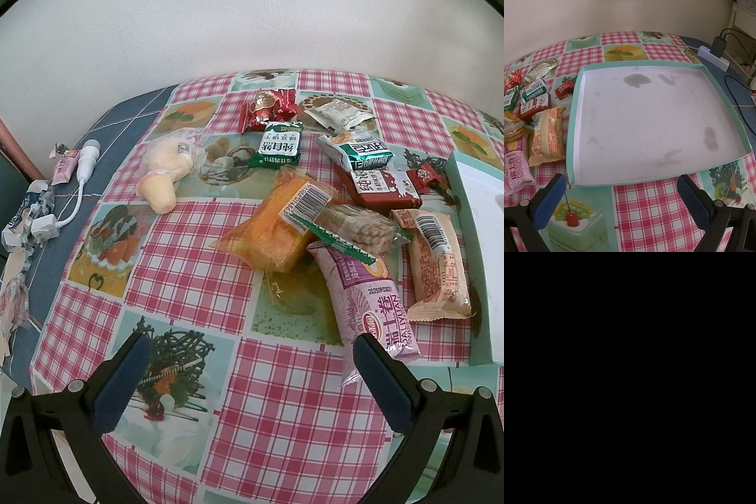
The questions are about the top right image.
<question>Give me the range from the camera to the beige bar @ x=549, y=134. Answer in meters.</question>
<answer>Its depth is about 0.158 meters.</answer>
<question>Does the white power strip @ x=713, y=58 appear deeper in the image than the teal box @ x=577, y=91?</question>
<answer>yes</answer>
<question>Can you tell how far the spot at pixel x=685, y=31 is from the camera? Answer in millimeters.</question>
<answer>Roughly 426 millimeters.</answer>
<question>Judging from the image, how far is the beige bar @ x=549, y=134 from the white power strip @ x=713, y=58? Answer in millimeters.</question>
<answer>About 483 millimeters, straight-line.</answer>
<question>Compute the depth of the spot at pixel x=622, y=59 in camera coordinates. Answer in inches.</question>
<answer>12.2 inches from the camera.</answer>
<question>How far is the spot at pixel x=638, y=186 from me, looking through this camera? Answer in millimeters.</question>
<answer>Looks like 161 millimeters.</answer>
